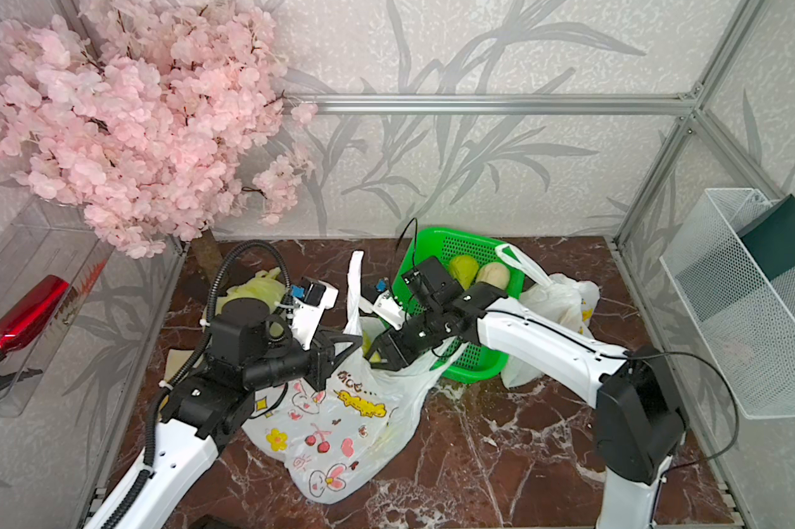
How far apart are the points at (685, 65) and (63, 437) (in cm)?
137.4
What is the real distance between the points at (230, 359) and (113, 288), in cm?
60.5
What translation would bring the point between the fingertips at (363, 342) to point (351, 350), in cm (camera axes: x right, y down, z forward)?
-1.7, 1.0, -1.3
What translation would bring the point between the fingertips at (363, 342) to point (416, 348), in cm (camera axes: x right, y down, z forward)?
8.4, 1.6, 5.0
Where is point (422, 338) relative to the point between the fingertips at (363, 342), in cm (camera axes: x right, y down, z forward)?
9.3, -0.1, 3.6
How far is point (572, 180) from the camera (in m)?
1.149
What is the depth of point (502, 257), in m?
0.912
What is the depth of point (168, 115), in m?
0.741
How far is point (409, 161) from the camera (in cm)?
110.3
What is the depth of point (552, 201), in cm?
119.7
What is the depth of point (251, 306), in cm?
57.2
